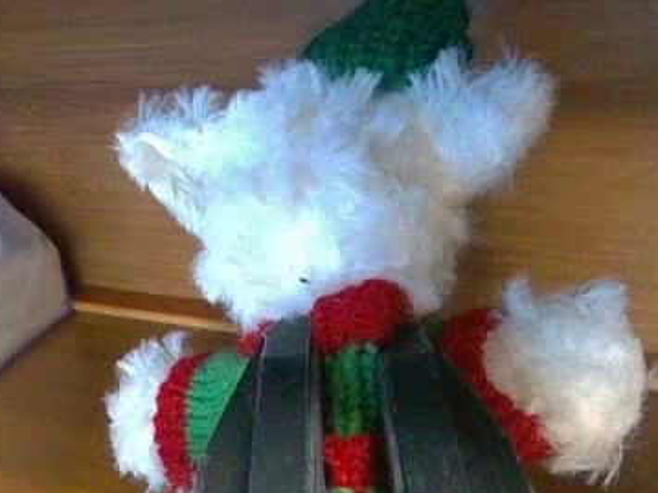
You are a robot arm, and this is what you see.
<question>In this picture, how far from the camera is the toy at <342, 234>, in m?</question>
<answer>About 0.115 m.</answer>
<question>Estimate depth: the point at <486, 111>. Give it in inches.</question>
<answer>I'd say 5.0 in.</answer>
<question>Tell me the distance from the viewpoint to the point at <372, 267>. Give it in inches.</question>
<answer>It's roughly 4.5 in from the lens.</answer>
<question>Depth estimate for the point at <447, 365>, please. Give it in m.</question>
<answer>I'd say 0.097 m.</answer>
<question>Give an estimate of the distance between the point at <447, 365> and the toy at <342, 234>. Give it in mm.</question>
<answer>Around 28 mm.</answer>
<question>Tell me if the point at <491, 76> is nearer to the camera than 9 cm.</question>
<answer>no</answer>
